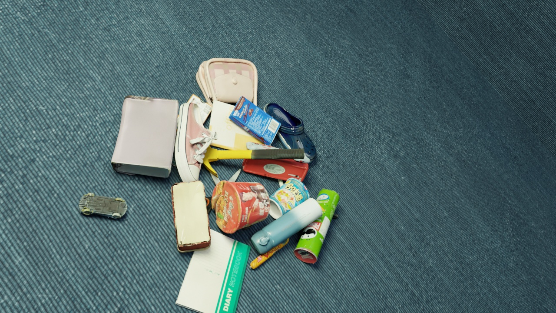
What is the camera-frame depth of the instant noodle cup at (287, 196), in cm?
118.9
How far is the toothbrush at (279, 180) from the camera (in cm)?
128.6
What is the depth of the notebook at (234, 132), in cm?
125.5
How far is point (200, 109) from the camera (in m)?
1.190
